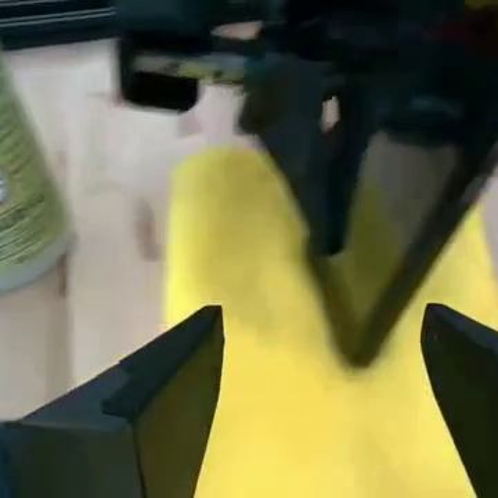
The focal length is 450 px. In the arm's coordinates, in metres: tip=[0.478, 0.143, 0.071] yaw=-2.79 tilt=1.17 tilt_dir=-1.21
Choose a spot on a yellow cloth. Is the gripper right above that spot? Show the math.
Yellow cloth: pixel (329, 430)
Going straight down, the gripper lands at: (316, 457)
Error right in the picture ≈ 0.005 m
Error up in the picture ≈ 0.010 m
Picture right, in the arm's axes = (cos(yaw), sin(yaw)) = (cos(-2.79), sin(-2.79)) = (-0.939, -0.344)
Picture up, in the arm's axes = (-sin(yaw), cos(yaw)) = (0.344, -0.939)
Move = error right × picture right + error up × picture up = 0.005 × (-0.939, -0.344) + 0.010 × (0.344, -0.939) = (-0.001, -0.011) m
Goal = tip + move = (0.478, 0.143) + (-0.001, -0.011) = (0.477, 0.132) m
Distance to move = √((-0.001)² + (-0.011)²) = 0.011 m
Lined up (within 0.02 m)? 0.011 < 0.02, so yes
